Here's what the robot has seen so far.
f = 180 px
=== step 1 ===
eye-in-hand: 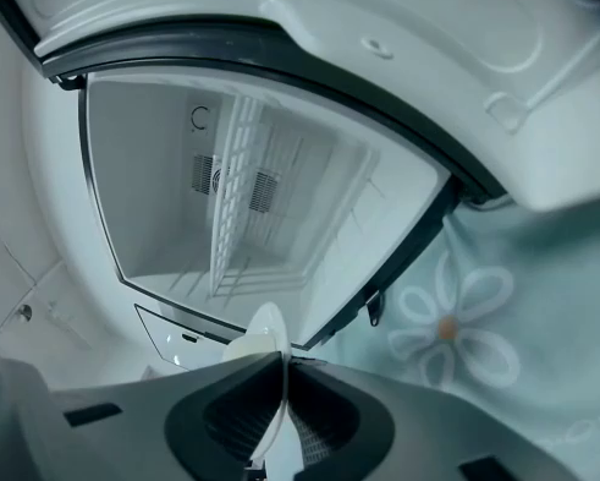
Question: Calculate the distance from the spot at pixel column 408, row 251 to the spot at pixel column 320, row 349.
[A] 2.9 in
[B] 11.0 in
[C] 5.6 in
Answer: [B]

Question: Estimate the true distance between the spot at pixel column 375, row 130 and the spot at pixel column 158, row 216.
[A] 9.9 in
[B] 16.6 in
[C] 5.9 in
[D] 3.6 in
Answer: [B]

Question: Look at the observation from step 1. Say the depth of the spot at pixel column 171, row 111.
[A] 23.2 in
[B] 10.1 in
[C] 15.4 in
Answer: [B]

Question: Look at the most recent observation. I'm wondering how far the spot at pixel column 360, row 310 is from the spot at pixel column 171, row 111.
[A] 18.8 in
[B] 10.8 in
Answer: [A]

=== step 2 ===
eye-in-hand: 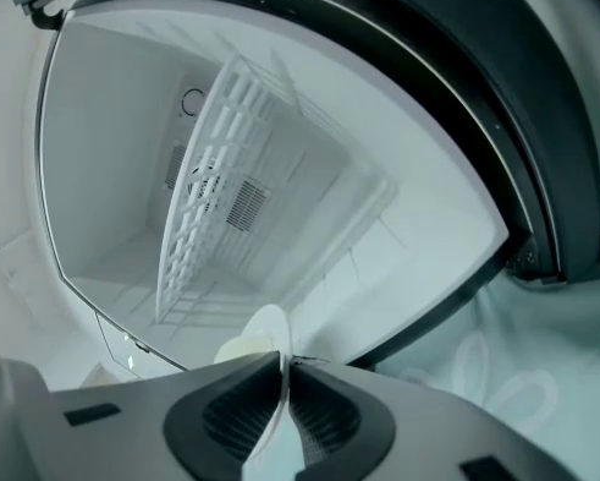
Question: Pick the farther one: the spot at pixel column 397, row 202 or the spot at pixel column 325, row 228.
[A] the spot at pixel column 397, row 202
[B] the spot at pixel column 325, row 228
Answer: [B]

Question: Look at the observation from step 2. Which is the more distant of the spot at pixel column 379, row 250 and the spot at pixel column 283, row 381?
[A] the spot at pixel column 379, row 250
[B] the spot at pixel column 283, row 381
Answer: [A]

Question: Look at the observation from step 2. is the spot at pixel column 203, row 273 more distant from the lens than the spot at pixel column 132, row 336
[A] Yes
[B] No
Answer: [A]

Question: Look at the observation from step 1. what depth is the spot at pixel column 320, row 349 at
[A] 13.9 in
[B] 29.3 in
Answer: [A]

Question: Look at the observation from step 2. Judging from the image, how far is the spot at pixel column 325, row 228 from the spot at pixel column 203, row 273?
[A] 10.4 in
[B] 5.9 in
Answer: [A]

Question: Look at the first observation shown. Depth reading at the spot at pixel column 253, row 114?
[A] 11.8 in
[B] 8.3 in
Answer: [B]

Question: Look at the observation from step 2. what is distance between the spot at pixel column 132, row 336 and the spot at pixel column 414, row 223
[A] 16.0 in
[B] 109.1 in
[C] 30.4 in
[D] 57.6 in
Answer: [A]

